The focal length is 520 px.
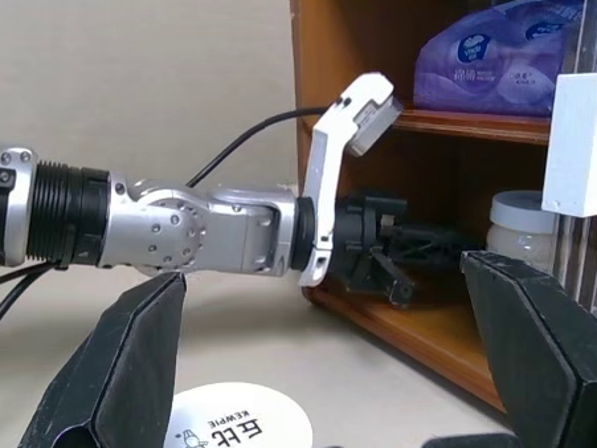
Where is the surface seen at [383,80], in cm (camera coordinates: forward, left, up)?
(31.0, -4.9, 8.4)

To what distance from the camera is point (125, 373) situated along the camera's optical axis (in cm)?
7.3

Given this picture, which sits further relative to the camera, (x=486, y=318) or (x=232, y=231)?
(x=232, y=231)

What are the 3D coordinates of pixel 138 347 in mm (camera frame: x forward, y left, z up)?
(80, 25, -20)

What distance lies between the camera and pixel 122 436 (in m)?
0.070

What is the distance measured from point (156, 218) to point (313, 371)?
143 mm

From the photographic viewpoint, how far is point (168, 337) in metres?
0.096

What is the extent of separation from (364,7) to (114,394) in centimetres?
39.0

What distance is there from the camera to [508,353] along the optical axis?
90 mm

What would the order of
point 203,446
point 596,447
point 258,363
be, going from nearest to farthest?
point 596,447, point 203,446, point 258,363

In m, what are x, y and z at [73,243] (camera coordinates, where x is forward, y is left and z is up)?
(0.265, 0.118, -0.010)

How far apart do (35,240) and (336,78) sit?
0.248 meters

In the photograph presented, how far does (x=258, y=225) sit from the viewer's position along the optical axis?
12.07 inches

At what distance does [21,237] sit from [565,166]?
25.4cm

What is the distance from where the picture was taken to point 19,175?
248 mm

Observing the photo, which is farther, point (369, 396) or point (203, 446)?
point (369, 396)

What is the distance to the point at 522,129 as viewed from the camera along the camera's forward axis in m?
0.277

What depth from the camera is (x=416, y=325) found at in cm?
35.0

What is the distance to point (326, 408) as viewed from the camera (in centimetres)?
29.3

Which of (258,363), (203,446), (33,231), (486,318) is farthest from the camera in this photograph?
(258,363)

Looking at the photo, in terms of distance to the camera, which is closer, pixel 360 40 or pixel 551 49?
pixel 551 49

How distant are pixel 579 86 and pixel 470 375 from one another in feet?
0.539

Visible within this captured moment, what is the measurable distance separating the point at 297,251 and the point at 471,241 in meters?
0.121
